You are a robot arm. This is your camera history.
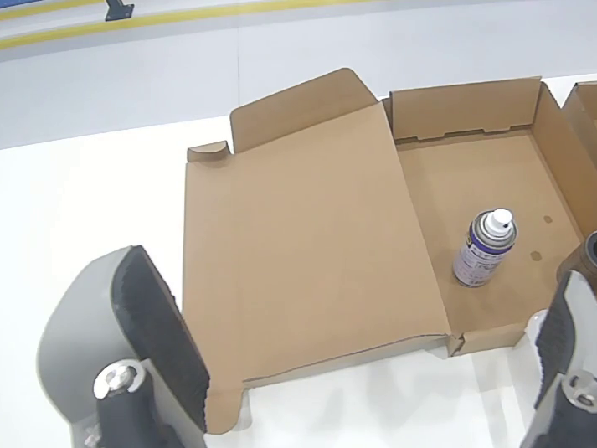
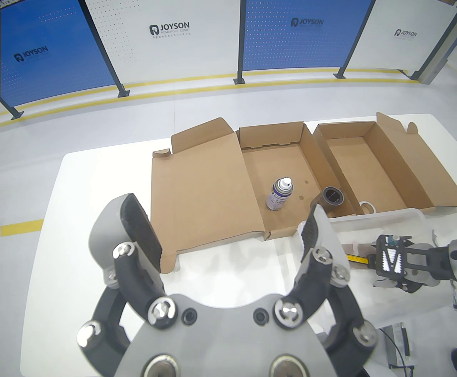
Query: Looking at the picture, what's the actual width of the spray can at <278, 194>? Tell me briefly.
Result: Maybe 4.2 cm.
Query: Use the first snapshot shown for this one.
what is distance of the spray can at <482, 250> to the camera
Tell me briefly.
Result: Looks like 38.3 cm.
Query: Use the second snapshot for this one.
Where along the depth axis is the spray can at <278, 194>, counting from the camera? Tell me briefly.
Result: Somewhere near 38.3 cm.
